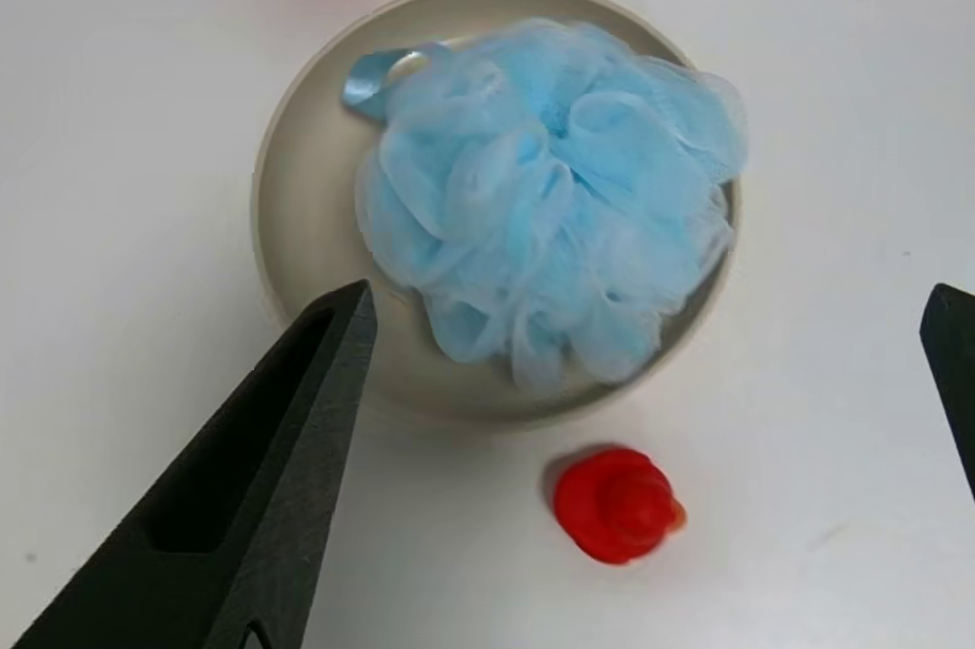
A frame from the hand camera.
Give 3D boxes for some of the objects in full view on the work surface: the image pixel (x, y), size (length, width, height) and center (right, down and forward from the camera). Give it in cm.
red rubber toy: [615, 505]; [4.4, 4.2, 4.1]; [5.2, 7.5, 32.6] cm

